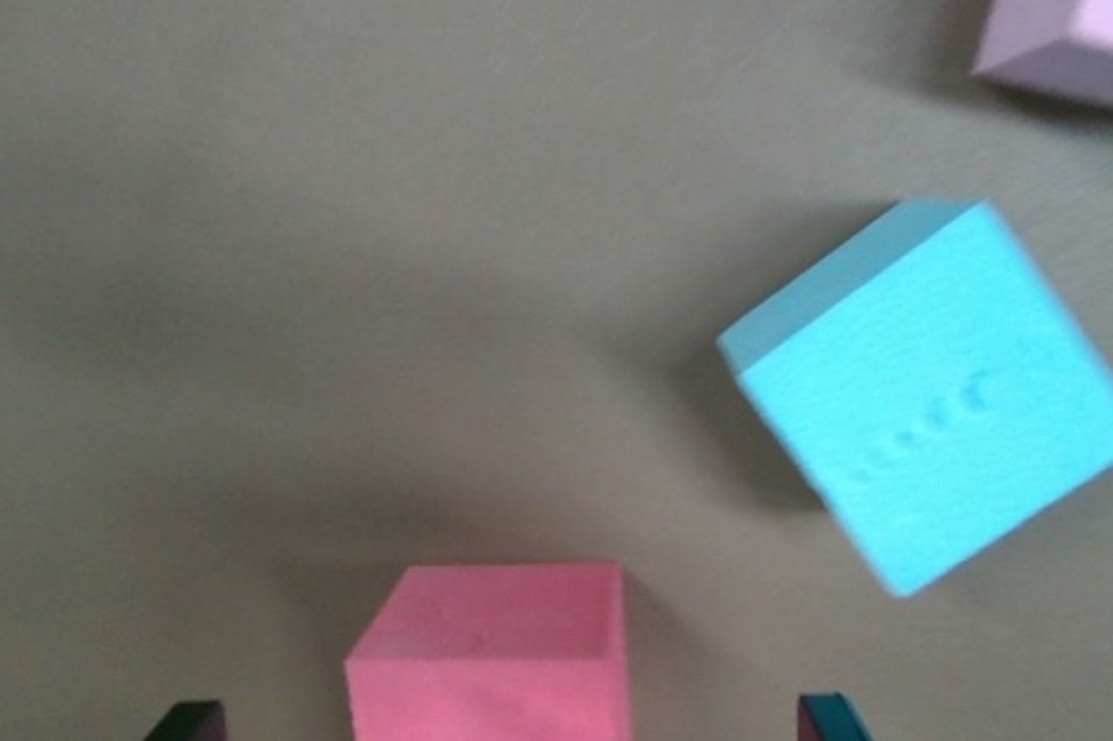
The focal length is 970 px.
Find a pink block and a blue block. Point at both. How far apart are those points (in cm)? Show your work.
Pink block: at (486, 674), depth ≈ 20.6 cm
Blue block: at (931, 386), depth ≈ 19.1 cm
Gap across the image ≈ 10.9 cm
Depth gap = 20.6 - 19.1 = 1.5 cm
Total distance = √(gap across the image² + depth gap²) = √(10.9² + 1.5²) = 11.0 cm
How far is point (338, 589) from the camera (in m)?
0.272
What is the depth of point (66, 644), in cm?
28.1
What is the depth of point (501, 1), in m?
0.245
